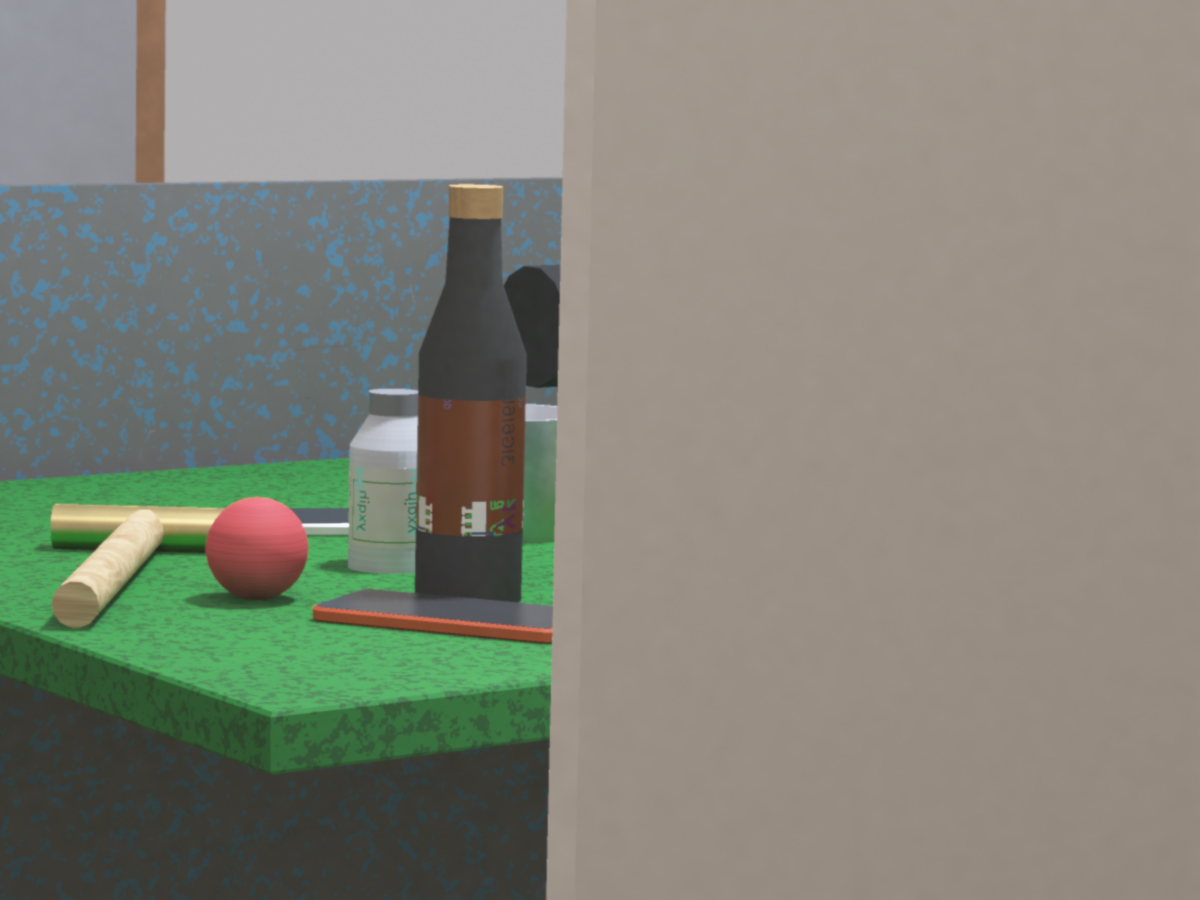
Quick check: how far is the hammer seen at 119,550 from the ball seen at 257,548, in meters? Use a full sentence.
Measured in 3D, the distance from the hammer seen at 119,550 to the ball seen at 257,548 is 0.09 meters.
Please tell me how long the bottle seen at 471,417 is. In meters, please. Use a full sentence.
Lengthwise, the bottle seen at 471,417 comes in at around 0.23 meters.
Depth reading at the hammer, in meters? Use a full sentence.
The camera depth at the hammer is 1.99 meters.
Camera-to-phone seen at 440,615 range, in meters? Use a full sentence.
From the viewpoint of this photo, the phone seen at 440,615 is 1.90 meters away.
